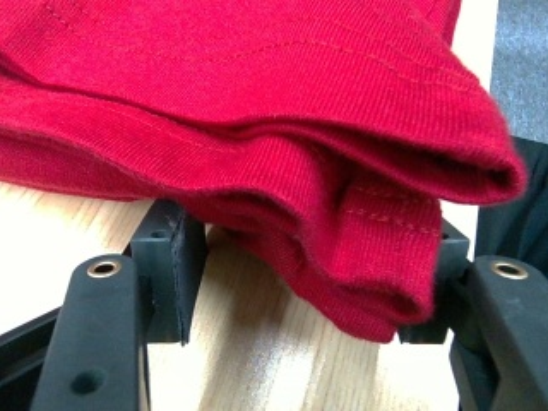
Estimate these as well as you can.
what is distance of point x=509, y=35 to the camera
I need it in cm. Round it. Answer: Estimated at 115 centimetres.
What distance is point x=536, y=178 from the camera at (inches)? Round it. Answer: Close to 9 inches.
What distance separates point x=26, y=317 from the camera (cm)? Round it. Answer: It's roughly 10 centimetres from the lens.
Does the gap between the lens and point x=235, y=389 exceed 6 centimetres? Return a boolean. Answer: true
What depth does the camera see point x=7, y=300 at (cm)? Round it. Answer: I'd say 10 centimetres.
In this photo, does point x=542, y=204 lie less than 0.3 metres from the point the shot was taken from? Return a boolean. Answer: true
